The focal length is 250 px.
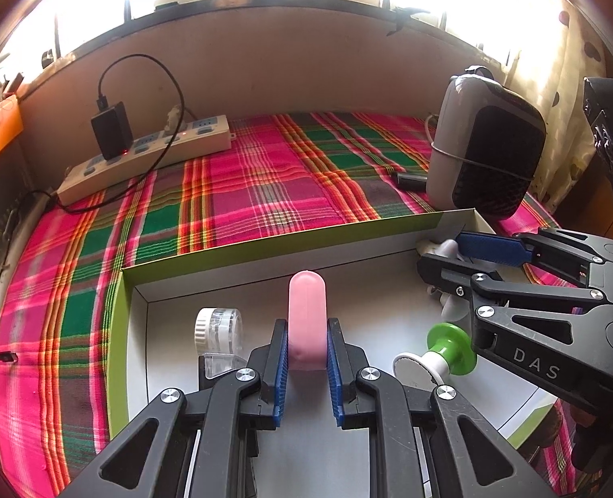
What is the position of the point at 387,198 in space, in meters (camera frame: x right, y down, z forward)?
(0.074, -0.047, 0.214)

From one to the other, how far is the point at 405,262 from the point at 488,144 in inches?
4.65

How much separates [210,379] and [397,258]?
0.135 metres

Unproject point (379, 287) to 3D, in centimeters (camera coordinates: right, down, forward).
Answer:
(4.5, 2.3, 14.8)

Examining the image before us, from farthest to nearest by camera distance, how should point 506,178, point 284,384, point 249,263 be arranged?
1. point 506,178
2. point 249,263
3. point 284,384

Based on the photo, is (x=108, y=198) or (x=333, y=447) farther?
(x=108, y=198)

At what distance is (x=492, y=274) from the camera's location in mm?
94

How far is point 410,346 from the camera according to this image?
12.2 centimetres

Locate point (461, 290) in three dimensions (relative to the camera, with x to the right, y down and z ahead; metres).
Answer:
(0.079, 0.020, 0.108)

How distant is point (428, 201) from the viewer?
20.7 cm

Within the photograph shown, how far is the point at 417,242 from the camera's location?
16.2 centimetres

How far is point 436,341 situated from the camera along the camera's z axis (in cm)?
10.6

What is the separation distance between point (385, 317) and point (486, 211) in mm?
150

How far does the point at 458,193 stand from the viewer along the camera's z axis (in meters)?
0.175

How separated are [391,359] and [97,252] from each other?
239mm

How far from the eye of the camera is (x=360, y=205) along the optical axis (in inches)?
8.02

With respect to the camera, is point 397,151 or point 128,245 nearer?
point 128,245

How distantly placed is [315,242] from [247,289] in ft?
0.159

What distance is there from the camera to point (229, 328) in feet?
0.333

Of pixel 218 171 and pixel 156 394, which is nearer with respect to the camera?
pixel 156 394

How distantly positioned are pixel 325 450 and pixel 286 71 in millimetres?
438

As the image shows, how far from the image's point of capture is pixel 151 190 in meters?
0.217

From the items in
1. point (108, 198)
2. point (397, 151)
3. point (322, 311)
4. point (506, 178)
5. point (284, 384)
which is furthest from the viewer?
point (397, 151)
